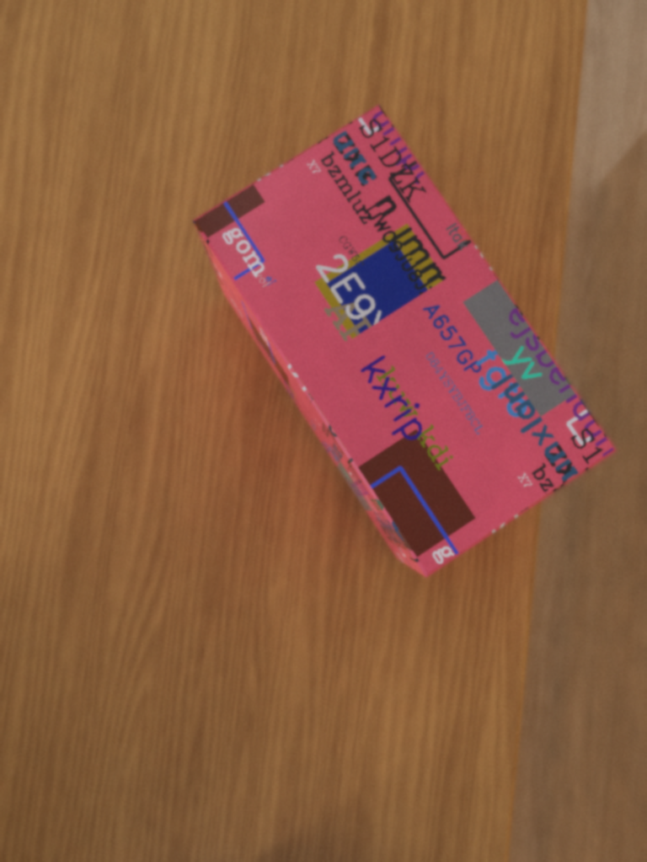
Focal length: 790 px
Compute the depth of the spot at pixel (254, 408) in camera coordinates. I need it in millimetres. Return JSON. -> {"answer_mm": 291}
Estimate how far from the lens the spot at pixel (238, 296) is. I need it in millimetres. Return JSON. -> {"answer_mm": 228}
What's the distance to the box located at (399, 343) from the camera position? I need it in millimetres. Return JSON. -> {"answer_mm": 214}
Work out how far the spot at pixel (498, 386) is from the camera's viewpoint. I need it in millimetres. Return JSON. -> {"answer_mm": 213}
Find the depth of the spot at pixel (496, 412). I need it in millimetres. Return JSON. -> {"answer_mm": 213}
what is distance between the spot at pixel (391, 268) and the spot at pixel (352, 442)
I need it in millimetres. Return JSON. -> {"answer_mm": 49}
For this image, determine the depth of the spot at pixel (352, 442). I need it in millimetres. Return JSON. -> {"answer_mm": 212}
